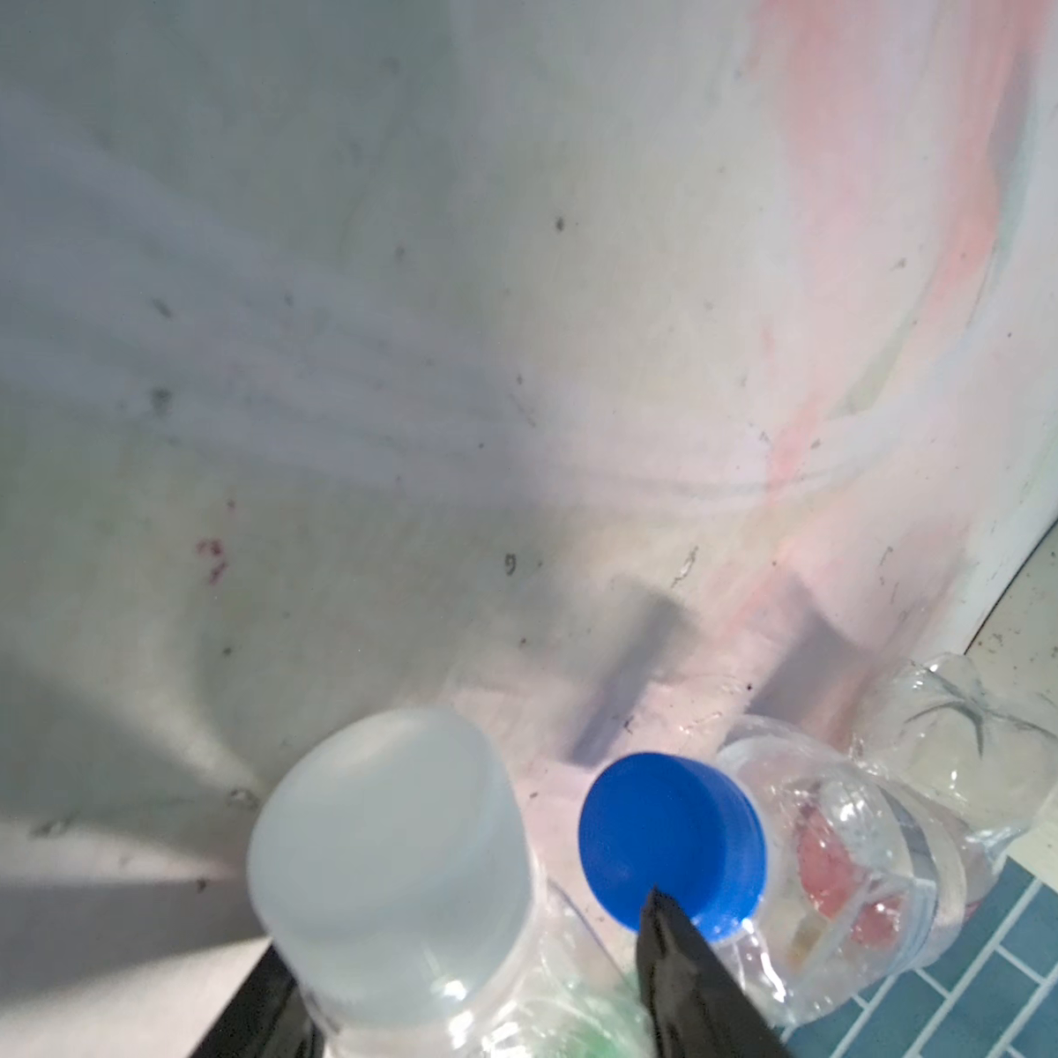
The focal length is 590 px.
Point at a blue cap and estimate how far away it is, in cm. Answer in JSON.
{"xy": [673, 831], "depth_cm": 10.3}
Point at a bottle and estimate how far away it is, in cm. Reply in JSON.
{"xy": [854, 850], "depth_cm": 13.1}
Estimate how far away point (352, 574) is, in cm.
7.5
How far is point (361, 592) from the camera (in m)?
0.08
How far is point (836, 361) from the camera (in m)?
0.12
